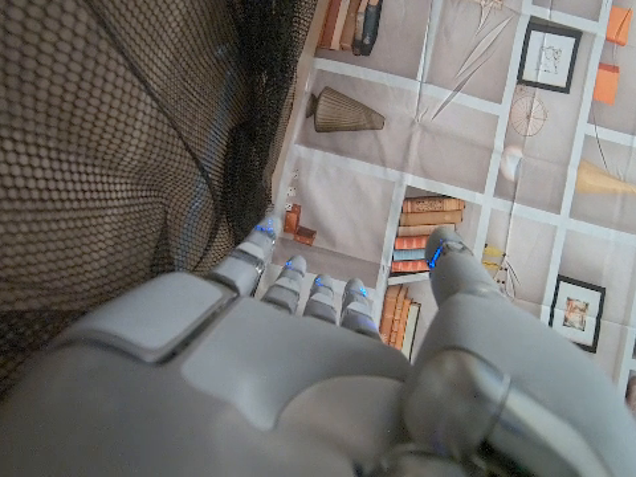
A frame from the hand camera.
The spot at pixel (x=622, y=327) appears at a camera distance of 0.487 m.
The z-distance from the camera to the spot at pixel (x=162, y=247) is 0.201 m.
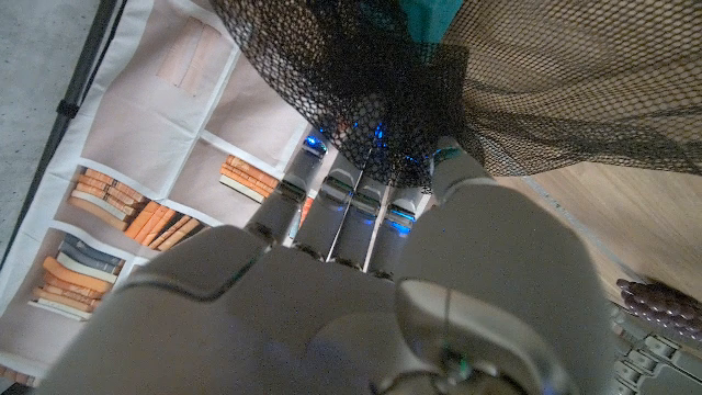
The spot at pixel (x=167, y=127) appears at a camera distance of 0.505 m.
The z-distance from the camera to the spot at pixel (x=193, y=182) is 0.527 m.
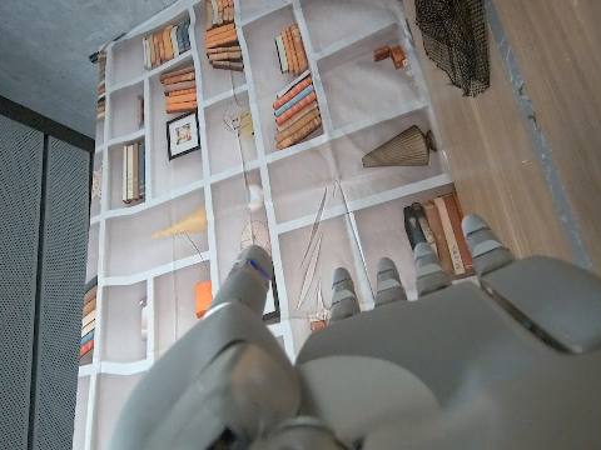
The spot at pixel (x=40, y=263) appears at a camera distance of 1.223 m.
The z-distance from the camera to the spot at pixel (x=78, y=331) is 1.265 m.
